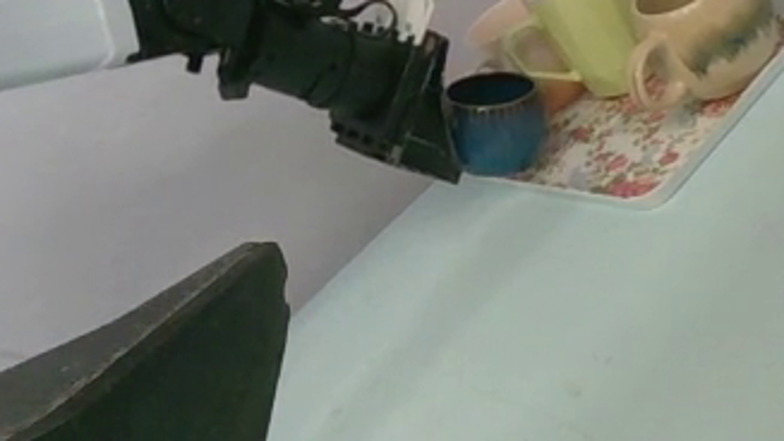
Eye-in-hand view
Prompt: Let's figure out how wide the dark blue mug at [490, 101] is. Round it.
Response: 7 cm.

